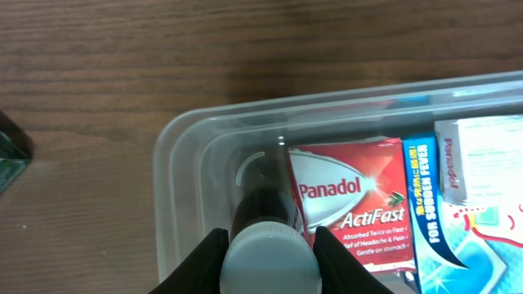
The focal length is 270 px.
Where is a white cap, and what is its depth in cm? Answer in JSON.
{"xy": [270, 265], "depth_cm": 7.2}
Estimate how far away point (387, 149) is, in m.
0.16
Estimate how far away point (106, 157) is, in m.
0.20
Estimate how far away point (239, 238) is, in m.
0.08
